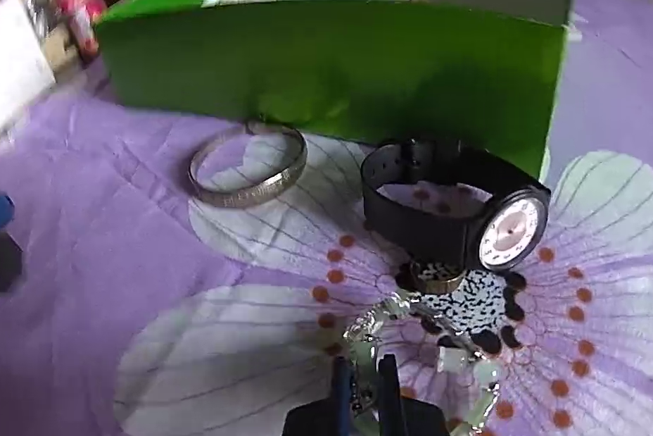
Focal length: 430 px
**Question:** In this picture, how far from the camera is the black watch?
**Answer:** Roughly 13.8 cm

**Question:** Quick one: is the black watch under 10 cm wide? Yes or no?
**Answer:** Yes

**Question:** The green box located at (362, 34) and the black watch located at (495, 238): distance?
**Answer:** Roughly 9.4 cm

